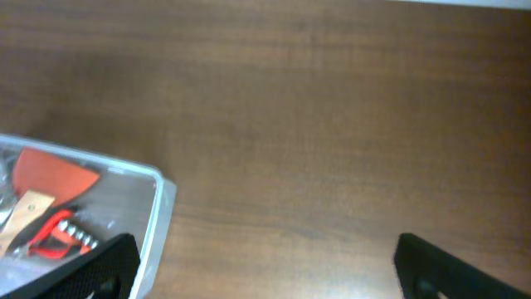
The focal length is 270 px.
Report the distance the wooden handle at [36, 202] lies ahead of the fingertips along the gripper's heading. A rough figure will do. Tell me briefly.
Close to 232 mm.
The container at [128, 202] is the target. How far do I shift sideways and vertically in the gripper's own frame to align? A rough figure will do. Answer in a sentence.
The sideways and vertical offset from the gripper's axis to the container at [128, 202] is 210 mm left and 176 mm down.
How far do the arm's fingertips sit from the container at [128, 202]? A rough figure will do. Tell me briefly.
Something like 383 mm.
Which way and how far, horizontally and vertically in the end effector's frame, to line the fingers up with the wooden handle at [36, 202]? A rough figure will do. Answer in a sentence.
Move the gripper 317 mm left and 151 mm down.
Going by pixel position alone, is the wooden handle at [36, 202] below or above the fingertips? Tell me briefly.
In the image, the wooden handle at [36, 202] is above the fingertips.
